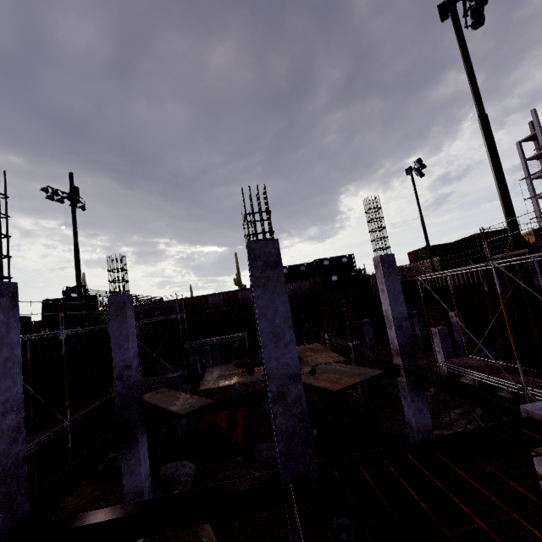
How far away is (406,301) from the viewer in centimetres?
3975

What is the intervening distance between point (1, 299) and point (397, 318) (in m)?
10.9

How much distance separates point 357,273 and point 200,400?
32.4 metres

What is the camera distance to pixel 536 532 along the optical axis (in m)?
3.14

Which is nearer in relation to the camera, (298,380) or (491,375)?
(298,380)

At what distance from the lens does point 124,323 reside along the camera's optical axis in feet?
30.8

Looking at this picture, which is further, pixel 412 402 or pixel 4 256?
pixel 412 402

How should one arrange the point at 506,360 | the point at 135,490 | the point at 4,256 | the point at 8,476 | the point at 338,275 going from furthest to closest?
1. the point at 338,275
2. the point at 506,360
3. the point at 135,490
4. the point at 4,256
5. the point at 8,476

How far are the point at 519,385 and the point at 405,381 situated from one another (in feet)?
10.6

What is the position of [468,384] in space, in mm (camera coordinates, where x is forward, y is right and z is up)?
(7305, 5330, -3070)

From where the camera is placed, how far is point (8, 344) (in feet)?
15.7

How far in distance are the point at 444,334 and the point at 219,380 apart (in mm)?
12502

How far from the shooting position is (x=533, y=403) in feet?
18.1

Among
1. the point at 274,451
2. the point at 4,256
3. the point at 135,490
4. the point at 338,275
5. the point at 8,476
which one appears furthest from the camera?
the point at 338,275

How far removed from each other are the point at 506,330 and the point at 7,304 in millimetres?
15173

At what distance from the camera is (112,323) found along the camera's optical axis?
9359 millimetres

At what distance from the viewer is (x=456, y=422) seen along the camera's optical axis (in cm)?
1209

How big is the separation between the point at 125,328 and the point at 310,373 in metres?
6.89

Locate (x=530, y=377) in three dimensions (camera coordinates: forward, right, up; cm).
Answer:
(905, 867, -355)

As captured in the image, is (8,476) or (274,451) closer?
(8,476)

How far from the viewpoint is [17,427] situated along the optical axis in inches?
186

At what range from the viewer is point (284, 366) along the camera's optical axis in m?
4.72

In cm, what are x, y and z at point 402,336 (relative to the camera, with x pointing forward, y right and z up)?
(999, 486, -242)
